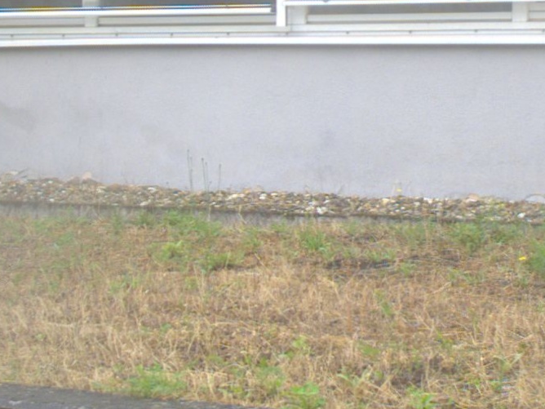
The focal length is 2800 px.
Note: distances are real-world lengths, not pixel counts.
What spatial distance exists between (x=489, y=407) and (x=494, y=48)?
18.8 feet

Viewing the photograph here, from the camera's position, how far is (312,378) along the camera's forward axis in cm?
679

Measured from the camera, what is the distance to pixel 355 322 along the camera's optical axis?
8011 millimetres

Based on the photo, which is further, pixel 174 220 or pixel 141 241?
pixel 174 220

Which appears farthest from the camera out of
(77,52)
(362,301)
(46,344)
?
(77,52)

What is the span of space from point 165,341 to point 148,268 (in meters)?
2.30

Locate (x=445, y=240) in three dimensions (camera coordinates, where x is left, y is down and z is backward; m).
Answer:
(-0.65, 0.13, -10.60)

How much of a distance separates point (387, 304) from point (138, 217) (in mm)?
3253

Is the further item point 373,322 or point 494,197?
point 494,197

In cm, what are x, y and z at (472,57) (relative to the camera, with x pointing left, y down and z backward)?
(-86, -63, -1203)

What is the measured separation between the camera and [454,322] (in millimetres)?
8260

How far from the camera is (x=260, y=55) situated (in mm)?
12720

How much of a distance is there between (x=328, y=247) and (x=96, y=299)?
56.1 inches

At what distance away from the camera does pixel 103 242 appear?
435 inches

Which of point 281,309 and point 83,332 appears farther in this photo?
point 281,309

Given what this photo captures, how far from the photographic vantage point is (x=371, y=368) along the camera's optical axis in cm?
685

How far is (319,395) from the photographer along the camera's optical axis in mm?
6644

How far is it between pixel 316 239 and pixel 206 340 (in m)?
3.52

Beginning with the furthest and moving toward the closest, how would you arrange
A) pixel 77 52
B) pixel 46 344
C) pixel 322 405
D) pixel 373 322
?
pixel 77 52
pixel 373 322
pixel 46 344
pixel 322 405

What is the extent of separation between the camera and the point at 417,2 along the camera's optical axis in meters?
12.3

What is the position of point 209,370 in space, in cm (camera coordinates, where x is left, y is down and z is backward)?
(16, 42, -715)

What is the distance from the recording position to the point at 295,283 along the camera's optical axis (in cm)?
928

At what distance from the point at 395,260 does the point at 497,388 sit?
3496 mm
